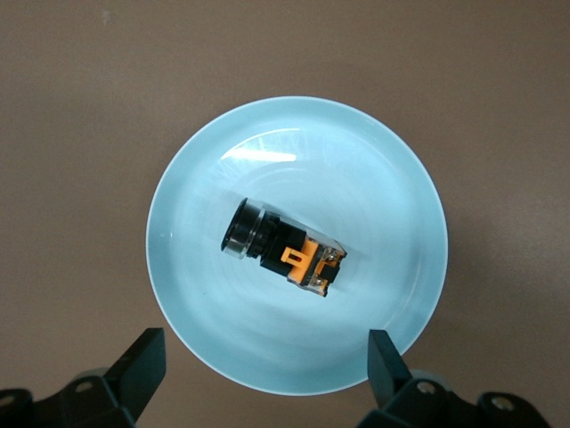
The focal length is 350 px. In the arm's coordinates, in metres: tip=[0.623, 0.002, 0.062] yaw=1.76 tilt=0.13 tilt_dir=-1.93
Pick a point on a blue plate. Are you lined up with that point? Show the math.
Blue plate: at (313, 158)
Where the gripper would land: (283, 309)
Offset right in the picture ≈ 0.022 m
Offset up in the picture ≈ 0.098 m
Picture right, in the arm's axes = (cos(yaw), sin(yaw)) = (cos(1.76), sin(1.76)) = (-0.188, 0.982)
Picture up, in the arm's axes = (-sin(yaw), cos(yaw)) = (-0.982, -0.188)
Move = offset right × picture right + offset up × picture up = 0.022 × (-0.188, 0.982) + 0.098 × (-0.982, -0.188) = (-0.100, 0.003) m
Goal = tip + move = (0.623, 0.002) + (-0.100, 0.003) = (0.523, 0.005) m
Distance to move = √((-0.100)² + 0.003²) = 0.100 m
Lined up (within 0.02 m)? 0.100 ≥ 0.02, so no
